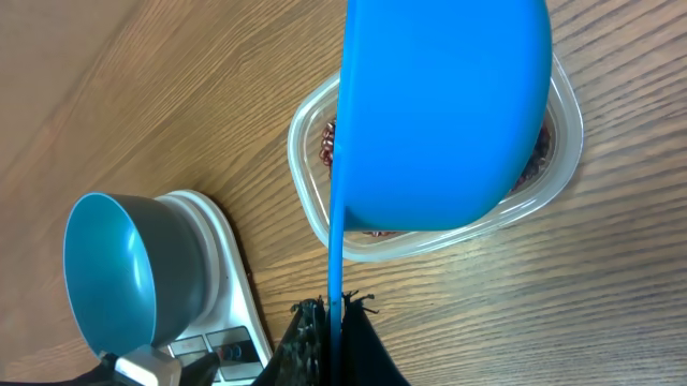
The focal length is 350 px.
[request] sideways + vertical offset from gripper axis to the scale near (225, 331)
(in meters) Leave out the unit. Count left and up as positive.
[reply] (0.120, -0.211)
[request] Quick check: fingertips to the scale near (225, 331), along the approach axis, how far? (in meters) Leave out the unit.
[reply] 0.194
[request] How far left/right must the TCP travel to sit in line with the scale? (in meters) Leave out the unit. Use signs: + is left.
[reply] 0.120
